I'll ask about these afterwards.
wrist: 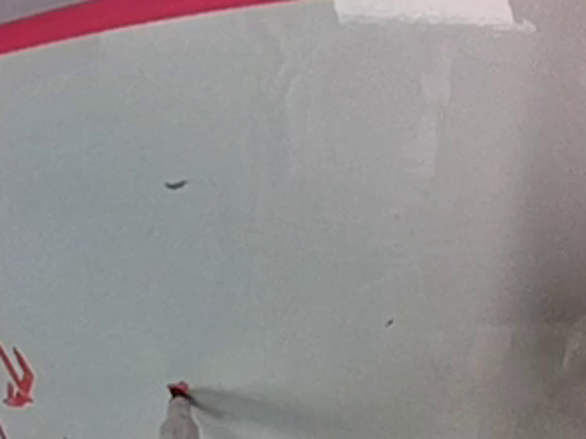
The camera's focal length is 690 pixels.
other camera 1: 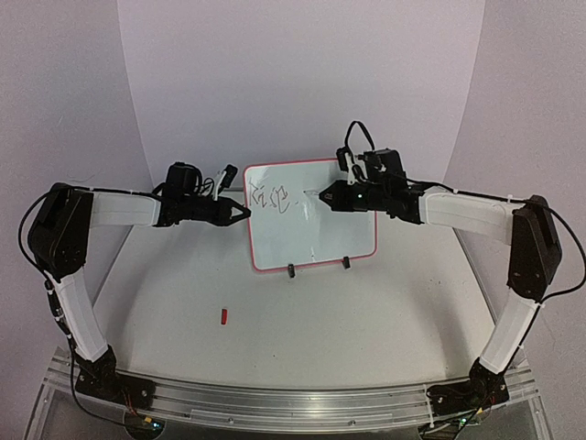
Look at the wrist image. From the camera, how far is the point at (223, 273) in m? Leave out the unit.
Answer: 0.125
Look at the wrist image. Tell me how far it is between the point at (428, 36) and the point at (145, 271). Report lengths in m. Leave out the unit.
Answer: 0.070
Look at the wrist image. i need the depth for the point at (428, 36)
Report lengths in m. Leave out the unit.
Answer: 0.094
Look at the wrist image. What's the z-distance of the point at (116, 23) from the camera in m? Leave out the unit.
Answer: 0.109
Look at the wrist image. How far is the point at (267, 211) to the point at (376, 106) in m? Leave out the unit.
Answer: 0.027
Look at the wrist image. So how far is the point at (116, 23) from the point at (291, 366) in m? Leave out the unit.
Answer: 0.070
